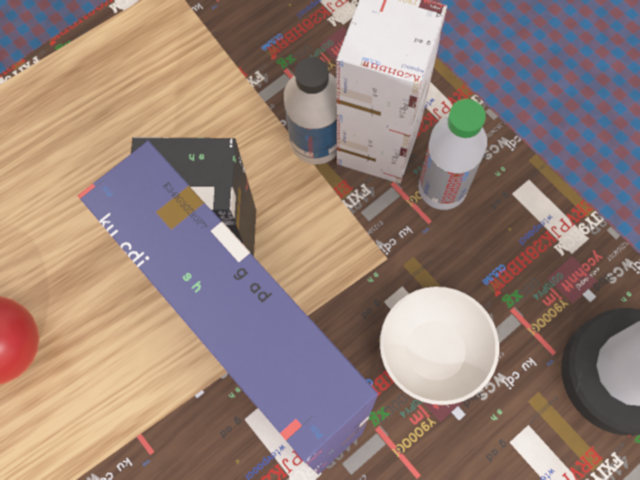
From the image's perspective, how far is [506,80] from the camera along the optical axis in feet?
4.978

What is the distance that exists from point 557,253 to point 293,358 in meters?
0.425

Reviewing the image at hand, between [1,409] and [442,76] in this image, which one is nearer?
[1,409]

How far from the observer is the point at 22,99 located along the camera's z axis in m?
0.834

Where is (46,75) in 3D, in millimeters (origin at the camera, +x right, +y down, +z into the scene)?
(-299, -180, 843)

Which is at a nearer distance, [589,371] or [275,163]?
[589,371]

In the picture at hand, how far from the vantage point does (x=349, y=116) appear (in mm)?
692

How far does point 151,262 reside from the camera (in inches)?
17.63

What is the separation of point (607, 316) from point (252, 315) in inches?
16.13

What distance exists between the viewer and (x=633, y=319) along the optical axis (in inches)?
27.94

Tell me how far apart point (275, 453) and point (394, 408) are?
0.388 feet

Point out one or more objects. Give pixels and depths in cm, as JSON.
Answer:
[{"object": "box", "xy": [233, 306], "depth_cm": 43.9}]

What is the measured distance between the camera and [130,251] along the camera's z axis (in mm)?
450

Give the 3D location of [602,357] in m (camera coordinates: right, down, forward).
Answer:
(0.251, 0.105, 0.687)

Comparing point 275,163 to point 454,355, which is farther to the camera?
point 275,163

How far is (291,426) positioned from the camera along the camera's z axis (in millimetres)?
417

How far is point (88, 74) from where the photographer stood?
842 millimetres

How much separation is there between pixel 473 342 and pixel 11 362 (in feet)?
1.388
